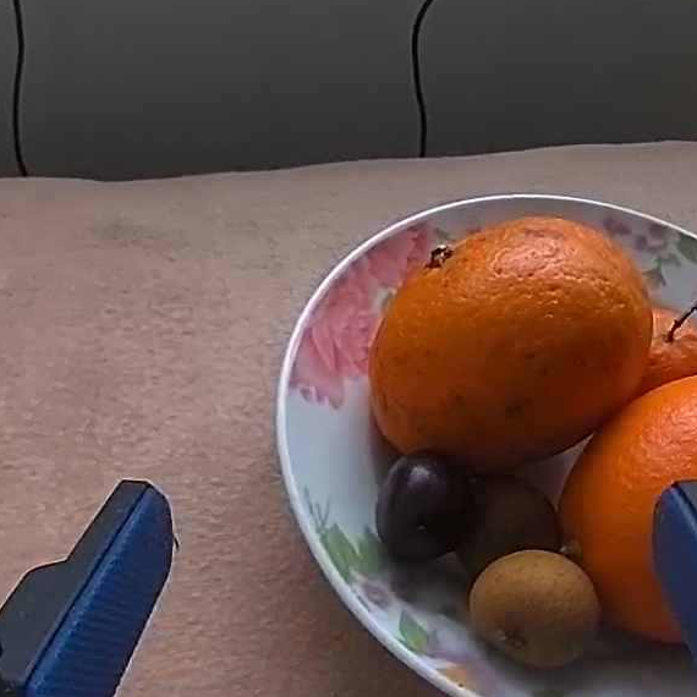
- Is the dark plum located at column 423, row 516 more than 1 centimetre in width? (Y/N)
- Y
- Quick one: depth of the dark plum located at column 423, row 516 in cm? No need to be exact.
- 16 centimetres
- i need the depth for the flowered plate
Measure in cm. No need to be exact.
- 15 centimetres
